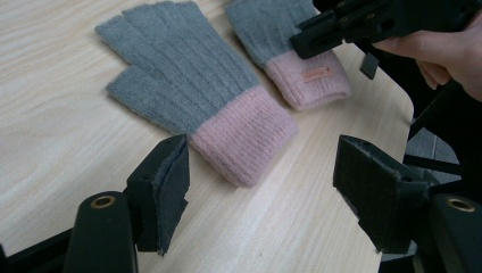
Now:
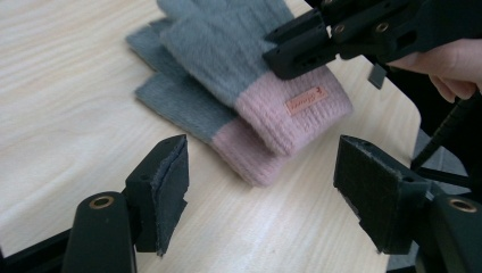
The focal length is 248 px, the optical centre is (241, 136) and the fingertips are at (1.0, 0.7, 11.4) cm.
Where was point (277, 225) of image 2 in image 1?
[264, 227]
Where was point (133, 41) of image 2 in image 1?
[104, 32]
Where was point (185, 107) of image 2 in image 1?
[163, 103]
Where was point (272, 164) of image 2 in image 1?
[257, 163]
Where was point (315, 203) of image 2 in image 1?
[305, 201]
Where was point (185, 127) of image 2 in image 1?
[163, 125]
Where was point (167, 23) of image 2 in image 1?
[142, 12]
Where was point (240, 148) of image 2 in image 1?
[223, 146]
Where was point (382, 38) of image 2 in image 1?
[371, 23]
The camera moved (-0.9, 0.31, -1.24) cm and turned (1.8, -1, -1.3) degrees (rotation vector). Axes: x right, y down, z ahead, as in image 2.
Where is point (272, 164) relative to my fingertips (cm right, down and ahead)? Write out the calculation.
In image 1: (257, 163)
Lens distortion: small
With the camera's turn undone = (257, 163) rotated by (-1.8, 1, 1.3) degrees = (261, 171)
Disparity in x = 261 − 272 = -11 px
Pixels from centre = 261 − 241 = 20 px
Depth = (focal length × move right − pixels from centre × move ahead) / disparity = (248 × (-0.9) − 20 × (-1.24)) / (-11) = (-223.2 − (-24.8)) / (-11) = -198.4 / (-11) = 18.0 cm
Right of the camera = (x − centre x) × depth / focal length = (272 − 241) × 18.0 / 248 = 2.2 cm
Down from the camera = (y − centre y) × depth / focal length = (164 − 136) × 18.0 / 248 = 2.0 cm
From the fingertips = (right, down, depth) − fingertips = (2.2, 2.0, 18.0) − (1.0, 0.7, 11.4) = (1.2, 1.3, 6.6) cm
Would the fingertips close on that exact spot? no
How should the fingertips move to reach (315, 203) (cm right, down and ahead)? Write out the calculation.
In image 1: (305, 201)
Lens distortion: small
With the camera's turn undone = (305, 201) rotated by (-1.8, 1, 1.3) degrees = (309, 211)
Disparity in y = 211 − 203 = 8 px, too small to triangulate
Depth ≈ 20.5 cm
Right of the camera = (x − centre x) × depth / focal length = (315 − 241) × 20.5 / 248 = 6.1 cm
Down from the camera = (y − centre y) × depth / focal length = (203 − 136) × 20.5 / 248 = 5.5 cm
From the fingertips = (right, down, depth) − fingertips = (6.1, 5.5, 20.5) − (1.0, 0.7, 11.4) = (5.1, 4.8, 9.1) cm
Would the fingertips close on that exact spot? no
